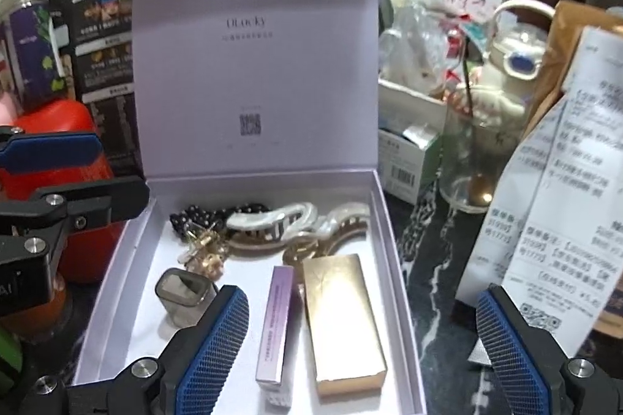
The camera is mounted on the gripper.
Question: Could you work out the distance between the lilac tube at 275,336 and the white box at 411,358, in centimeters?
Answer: It's about 9 cm.

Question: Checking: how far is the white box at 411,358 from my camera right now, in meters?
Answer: Around 0.21 m.

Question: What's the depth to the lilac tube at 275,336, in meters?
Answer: Somewhere near 0.22 m.

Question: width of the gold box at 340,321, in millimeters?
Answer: I'd say 44 mm.

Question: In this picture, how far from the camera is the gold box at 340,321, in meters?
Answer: Depth: 0.24 m.

